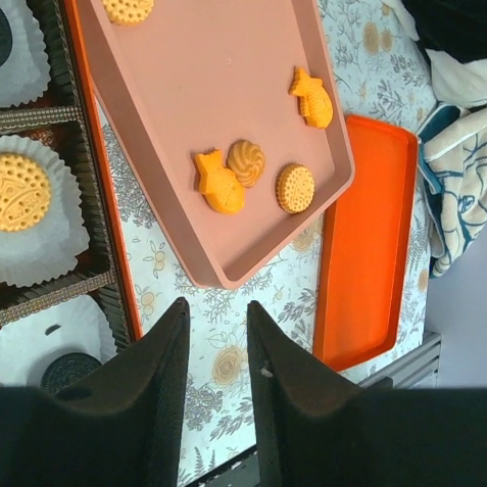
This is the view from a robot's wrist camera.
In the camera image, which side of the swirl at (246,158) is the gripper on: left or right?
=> Left.
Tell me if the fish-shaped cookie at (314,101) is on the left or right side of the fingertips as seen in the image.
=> Right.
